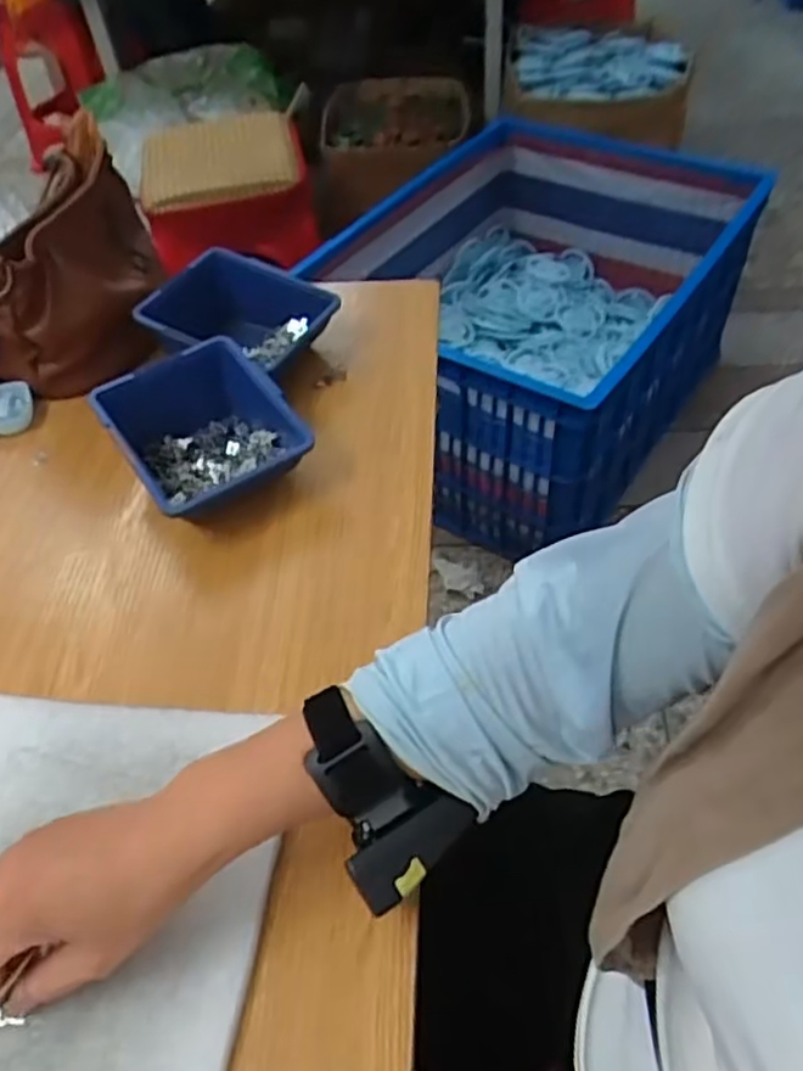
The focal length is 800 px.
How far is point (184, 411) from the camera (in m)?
0.580
